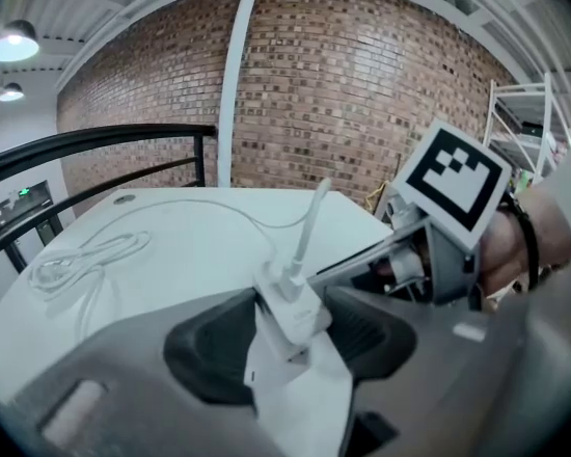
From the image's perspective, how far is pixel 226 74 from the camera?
2.189 ft

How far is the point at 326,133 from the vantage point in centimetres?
92.2

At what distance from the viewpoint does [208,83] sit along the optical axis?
80.5 centimetres

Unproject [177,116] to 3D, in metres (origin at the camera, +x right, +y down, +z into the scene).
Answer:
(-0.919, -0.918, 0.947)

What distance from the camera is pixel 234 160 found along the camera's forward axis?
1.105m

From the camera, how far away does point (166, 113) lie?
3.052 ft

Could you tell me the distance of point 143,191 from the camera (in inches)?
14.35

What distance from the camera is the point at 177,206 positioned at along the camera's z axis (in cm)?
32.5

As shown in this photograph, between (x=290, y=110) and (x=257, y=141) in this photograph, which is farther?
(x=257, y=141)

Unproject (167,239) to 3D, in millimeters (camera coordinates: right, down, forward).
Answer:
(-200, 23, 228)

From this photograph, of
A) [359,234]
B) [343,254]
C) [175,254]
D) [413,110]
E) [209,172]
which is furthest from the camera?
[209,172]

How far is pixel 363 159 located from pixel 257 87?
0.903 meters

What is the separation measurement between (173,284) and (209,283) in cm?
4.5

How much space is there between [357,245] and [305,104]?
1012mm

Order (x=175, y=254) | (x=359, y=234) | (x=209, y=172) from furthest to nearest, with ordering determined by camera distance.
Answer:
(x=209, y=172)
(x=359, y=234)
(x=175, y=254)

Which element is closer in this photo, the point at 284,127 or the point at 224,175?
the point at 284,127

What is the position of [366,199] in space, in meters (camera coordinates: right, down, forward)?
(0.630, -0.211, 1.110)

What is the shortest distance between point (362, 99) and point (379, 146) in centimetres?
34.9

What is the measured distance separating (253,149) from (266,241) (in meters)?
1.004

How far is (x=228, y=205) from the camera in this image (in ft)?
1.193

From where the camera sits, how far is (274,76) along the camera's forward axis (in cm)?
75.5

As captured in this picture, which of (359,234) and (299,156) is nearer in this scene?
(359,234)

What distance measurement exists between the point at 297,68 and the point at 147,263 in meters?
1.248
